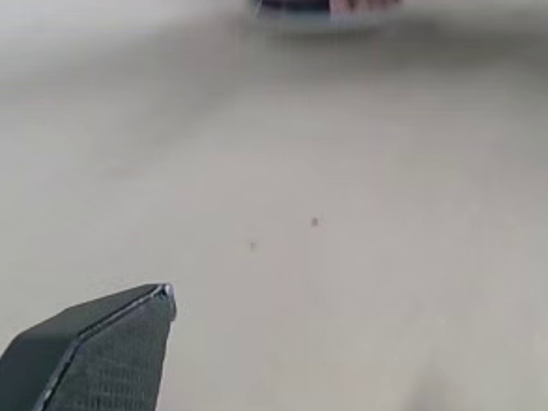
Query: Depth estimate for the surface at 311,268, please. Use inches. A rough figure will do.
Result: around 8 in
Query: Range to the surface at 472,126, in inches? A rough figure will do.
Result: around 10 in
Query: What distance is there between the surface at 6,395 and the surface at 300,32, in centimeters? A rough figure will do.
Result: around 28 cm
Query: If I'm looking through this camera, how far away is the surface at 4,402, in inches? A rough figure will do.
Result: around 3 in
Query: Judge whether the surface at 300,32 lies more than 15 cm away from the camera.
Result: yes
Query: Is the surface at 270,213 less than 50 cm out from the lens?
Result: yes
